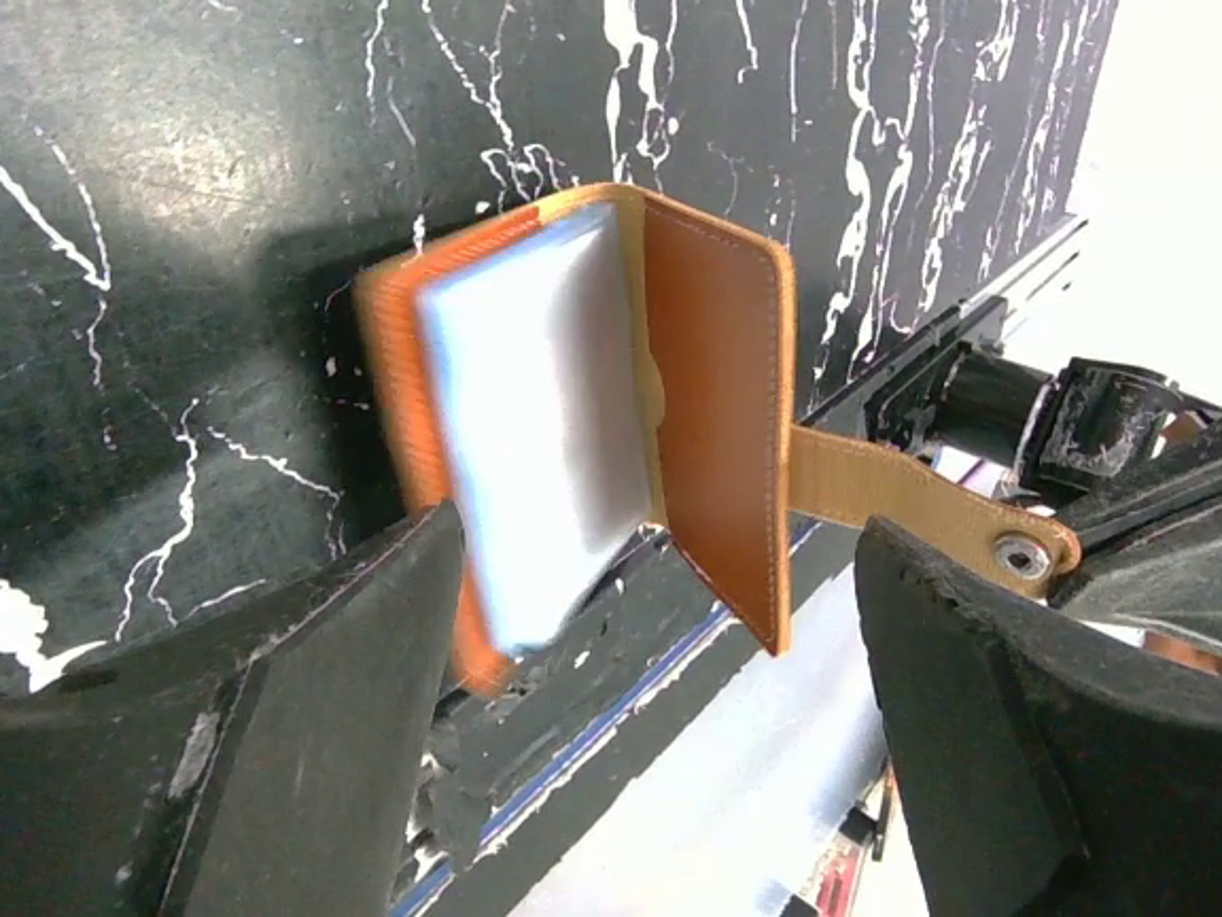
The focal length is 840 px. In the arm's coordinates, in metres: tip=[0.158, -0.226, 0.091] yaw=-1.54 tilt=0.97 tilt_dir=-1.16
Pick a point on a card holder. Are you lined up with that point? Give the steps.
Card holder: at (732, 465)
Going straight down, the gripper lands at: (462, 425)
Gap right in the picture ≈ 0.043 m
Gap up in the picture ≈ -0.016 m
Picture right, in the arm's axes = (cos(yaw), sin(yaw)) = (cos(-1.54), sin(-1.54)) = (0.031, -1.000)
Picture up, in the arm's axes = (-sin(yaw), cos(yaw)) = (1.000, 0.031)
Move = gap right × picture right + gap up × picture up = 0.043 × (0.031, -1.000) + (-0.016) × (1.000, 0.031) = (-0.015, -0.043) m
New position = tip + move = (0.158, -0.226) + (-0.015, -0.043) = (0.143, -0.269) m
Length of the move = √((-0.015)² + (-0.043)²) = 0.046 m
Lined up (within 0.02 m)? 0.046 ≥ 0.02, so no
